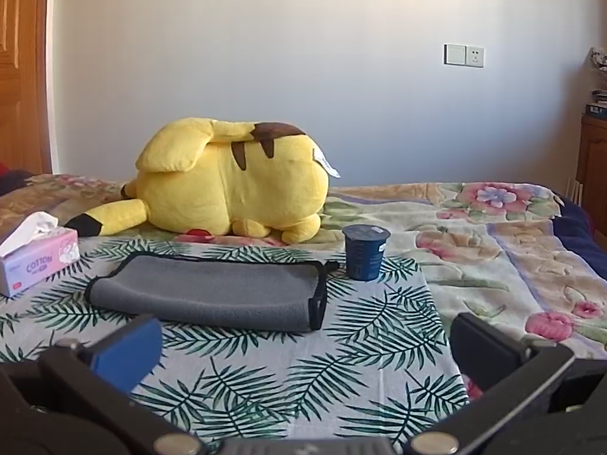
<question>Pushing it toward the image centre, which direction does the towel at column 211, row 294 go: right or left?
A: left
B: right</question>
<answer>B: right</answer>
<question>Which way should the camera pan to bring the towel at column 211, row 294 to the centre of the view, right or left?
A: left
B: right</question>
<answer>A: left</answer>
